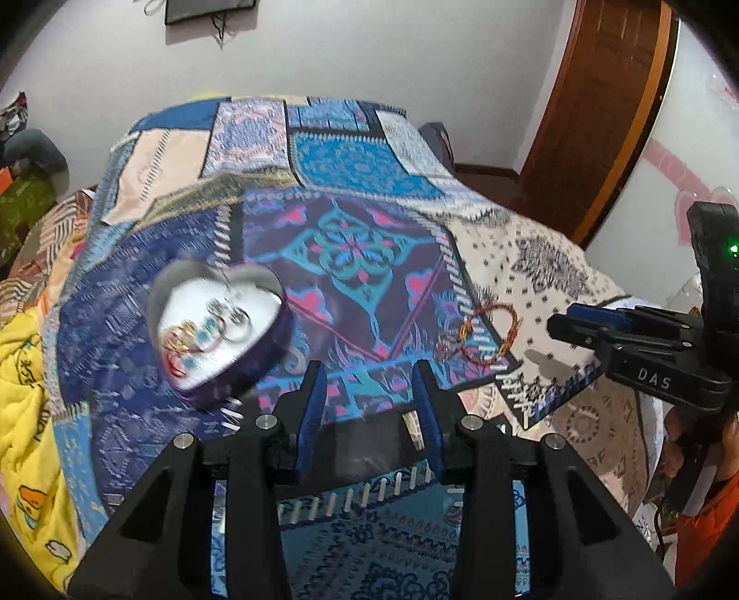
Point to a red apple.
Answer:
can't see any red apple
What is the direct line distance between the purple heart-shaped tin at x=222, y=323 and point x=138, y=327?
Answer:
8.2 centimetres
